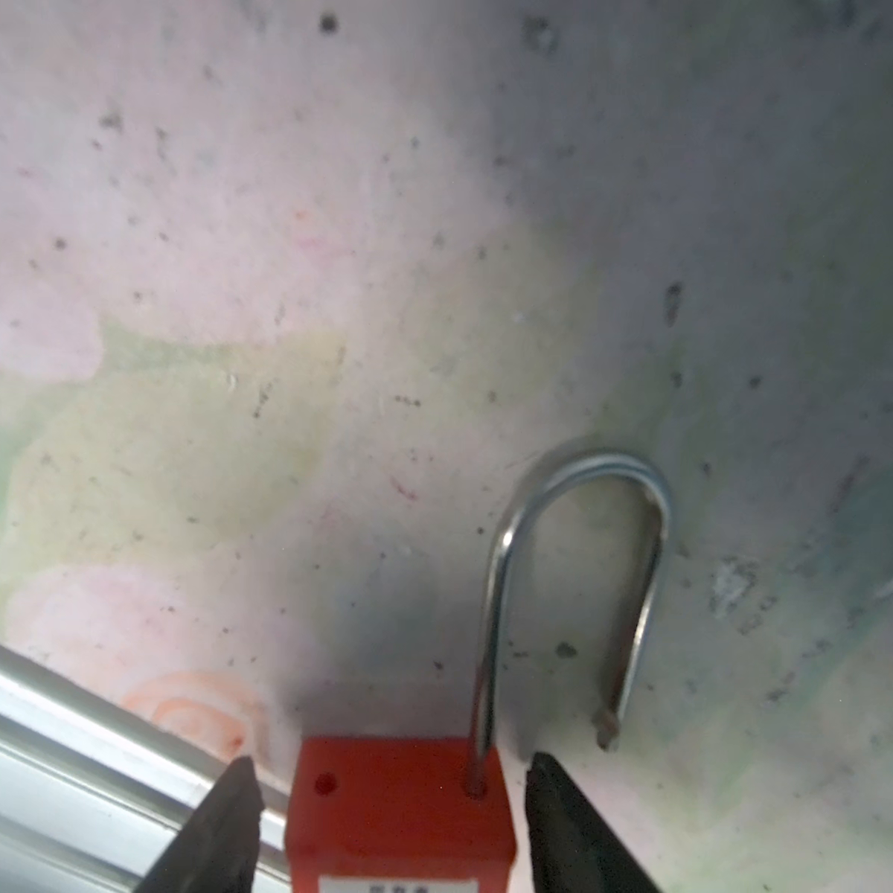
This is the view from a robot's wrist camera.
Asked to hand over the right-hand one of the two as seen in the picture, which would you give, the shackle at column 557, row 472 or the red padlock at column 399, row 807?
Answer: The shackle
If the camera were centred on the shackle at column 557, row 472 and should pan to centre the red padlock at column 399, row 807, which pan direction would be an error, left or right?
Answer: Right
